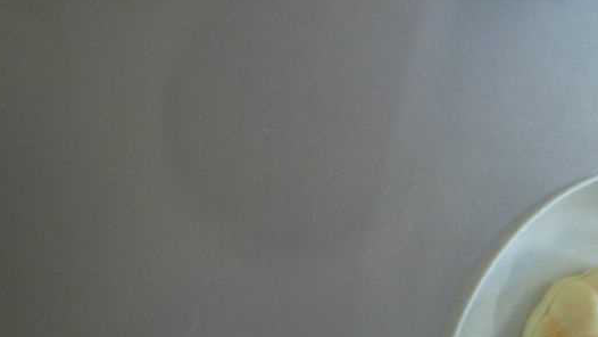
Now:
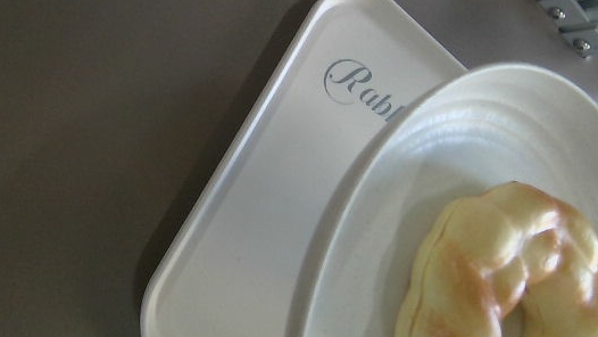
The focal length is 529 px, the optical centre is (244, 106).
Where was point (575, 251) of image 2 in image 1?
out of view
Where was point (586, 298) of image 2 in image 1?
out of view
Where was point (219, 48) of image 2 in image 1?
out of view
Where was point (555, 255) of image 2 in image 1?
out of view
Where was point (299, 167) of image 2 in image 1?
out of view
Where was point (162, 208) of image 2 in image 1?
out of view
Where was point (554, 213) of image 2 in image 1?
out of view
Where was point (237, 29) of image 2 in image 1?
out of view
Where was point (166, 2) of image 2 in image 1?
out of view
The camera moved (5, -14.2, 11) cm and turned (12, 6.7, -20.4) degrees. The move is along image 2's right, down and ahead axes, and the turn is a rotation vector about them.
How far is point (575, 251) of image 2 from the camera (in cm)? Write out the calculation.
In image 1: out of view, so can't triangulate
Depth ~ 19.5 cm
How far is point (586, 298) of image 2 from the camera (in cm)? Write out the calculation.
In image 1: out of view, so can't triangulate
Depth ~ 19.0 cm
